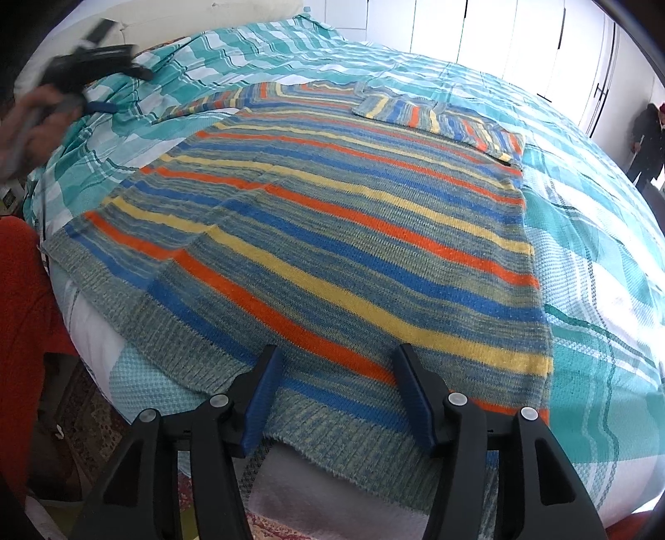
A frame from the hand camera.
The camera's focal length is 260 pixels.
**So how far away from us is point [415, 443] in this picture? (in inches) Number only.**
3.3

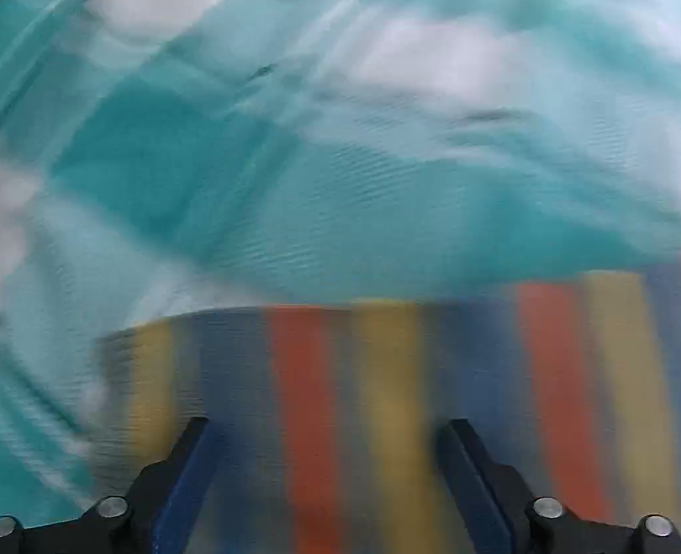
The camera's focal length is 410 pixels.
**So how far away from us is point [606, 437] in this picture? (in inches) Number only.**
3.8

